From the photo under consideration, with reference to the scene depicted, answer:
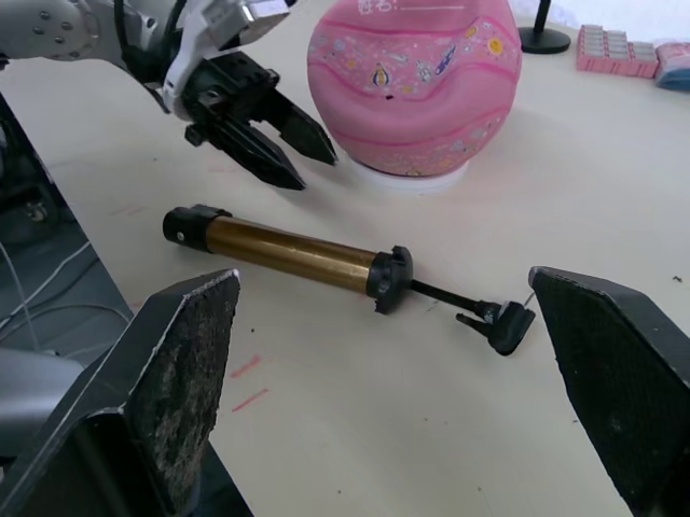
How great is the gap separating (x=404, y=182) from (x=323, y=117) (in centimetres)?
8.6

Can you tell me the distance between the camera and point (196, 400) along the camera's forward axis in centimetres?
7.4

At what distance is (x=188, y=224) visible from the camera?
30.7 cm

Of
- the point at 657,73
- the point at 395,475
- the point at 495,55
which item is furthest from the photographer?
the point at 657,73

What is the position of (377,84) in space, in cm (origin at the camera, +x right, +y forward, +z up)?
(2.5, 32.8, 13.4)

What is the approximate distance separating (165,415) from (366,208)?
0.991ft

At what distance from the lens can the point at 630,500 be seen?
0.228 feet

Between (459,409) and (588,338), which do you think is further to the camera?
(459,409)

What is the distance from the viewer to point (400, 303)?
0.920 feet

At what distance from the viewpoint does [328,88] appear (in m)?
0.33

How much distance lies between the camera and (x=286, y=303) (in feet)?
0.93

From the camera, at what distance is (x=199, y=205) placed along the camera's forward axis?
331 mm

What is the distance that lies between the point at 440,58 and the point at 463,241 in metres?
0.14

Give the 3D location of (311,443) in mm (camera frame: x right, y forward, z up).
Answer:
(-18, 216, -95)

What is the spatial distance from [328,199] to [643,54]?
491 mm

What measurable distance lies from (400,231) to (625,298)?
259 mm

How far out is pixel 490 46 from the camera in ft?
0.95

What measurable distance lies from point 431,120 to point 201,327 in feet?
0.84

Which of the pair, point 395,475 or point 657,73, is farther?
point 657,73

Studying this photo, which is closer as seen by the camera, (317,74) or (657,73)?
(317,74)

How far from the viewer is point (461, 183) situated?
0.37 m

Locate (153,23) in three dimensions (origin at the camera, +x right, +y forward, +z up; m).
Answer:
(-0.125, 0.273, 0.152)

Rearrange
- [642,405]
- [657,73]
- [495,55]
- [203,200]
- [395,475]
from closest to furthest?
1. [642,405]
2. [395,475]
3. [495,55]
4. [203,200]
5. [657,73]
